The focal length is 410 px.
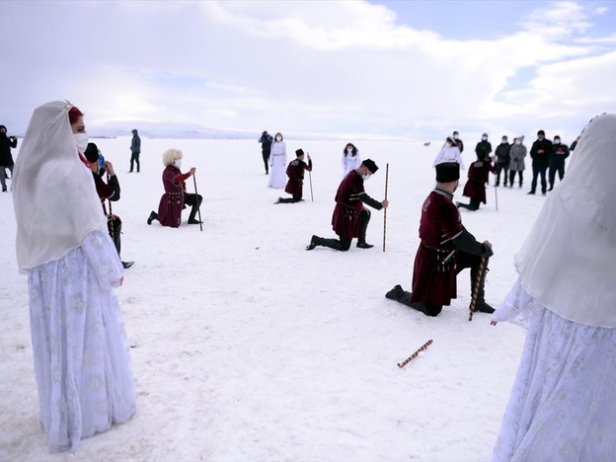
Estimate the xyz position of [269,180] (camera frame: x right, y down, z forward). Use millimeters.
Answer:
(-1416, -1915, 15508)

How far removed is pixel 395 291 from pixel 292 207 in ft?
22.4

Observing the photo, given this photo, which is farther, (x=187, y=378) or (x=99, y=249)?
(x=187, y=378)

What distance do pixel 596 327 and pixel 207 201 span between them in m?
11.4

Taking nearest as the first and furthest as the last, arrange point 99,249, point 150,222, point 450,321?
point 99,249
point 450,321
point 150,222

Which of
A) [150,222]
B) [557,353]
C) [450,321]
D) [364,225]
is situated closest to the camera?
[557,353]

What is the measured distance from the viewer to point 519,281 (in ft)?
7.87

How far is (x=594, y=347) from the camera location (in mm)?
2097

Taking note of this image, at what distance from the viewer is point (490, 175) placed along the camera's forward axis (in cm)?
2042

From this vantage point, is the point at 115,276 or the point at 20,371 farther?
the point at 20,371

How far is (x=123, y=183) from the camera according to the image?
16.2m

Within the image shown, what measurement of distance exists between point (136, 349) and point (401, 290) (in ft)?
10.1

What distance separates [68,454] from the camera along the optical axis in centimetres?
267

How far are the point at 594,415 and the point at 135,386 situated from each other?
3186mm

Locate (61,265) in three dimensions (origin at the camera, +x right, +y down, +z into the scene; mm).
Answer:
(-1552, 215, 2637)

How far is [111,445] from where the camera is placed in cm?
276

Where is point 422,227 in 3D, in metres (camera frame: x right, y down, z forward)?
(1.31, -0.04, 4.66)

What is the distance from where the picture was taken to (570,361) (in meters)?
2.13

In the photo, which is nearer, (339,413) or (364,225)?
(339,413)

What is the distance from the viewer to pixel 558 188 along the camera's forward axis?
2235 millimetres

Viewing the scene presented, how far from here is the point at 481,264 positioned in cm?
466

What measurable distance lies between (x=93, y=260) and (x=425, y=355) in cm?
298

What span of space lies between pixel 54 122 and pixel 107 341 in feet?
4.73
